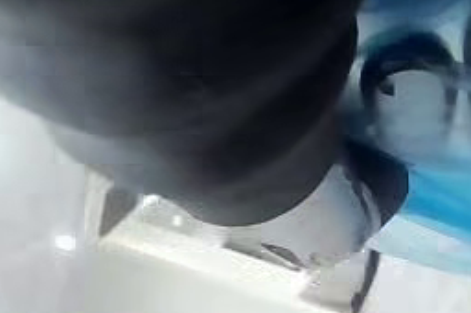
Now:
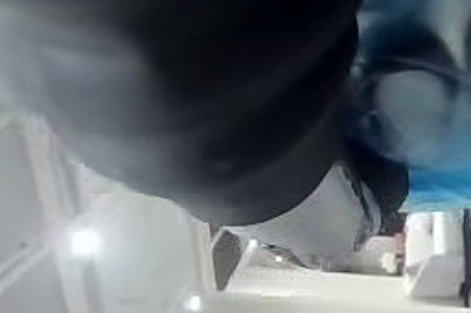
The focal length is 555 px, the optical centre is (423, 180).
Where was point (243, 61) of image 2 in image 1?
on the gripper
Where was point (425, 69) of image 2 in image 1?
moved
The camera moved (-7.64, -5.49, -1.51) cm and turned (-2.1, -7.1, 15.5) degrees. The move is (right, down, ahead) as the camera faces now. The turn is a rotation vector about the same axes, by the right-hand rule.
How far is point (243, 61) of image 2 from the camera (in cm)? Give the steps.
Match in image 1: it moves with the camera, so can't triangulate
Depth by eye ≈ 5.2 cm
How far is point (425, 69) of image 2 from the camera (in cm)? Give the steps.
Match in image 1: it moved, so can't triangulate
Depth by eye ≈ 7.6 cm
